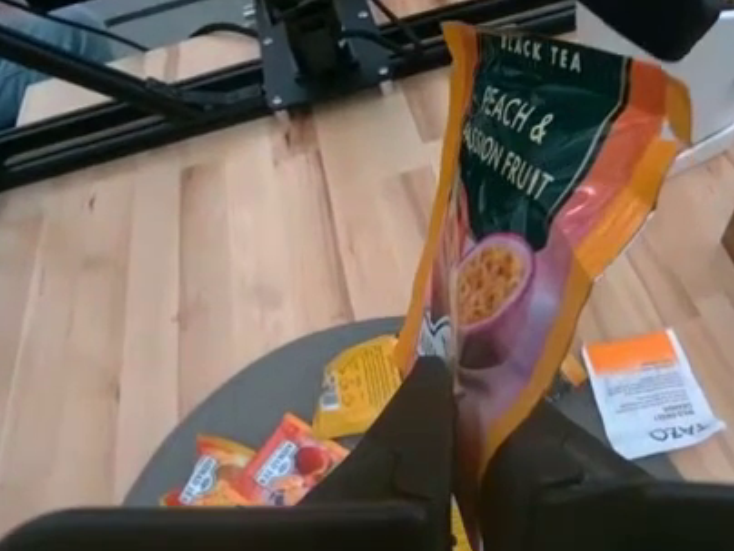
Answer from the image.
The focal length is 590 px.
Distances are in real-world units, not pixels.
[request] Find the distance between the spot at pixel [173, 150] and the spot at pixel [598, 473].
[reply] Best guess: 0.596 metres.
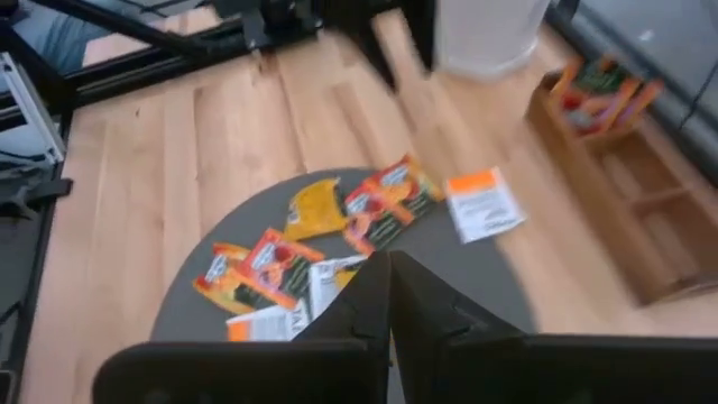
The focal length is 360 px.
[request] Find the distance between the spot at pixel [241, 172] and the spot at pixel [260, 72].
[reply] Best guess: 0.187 metres.
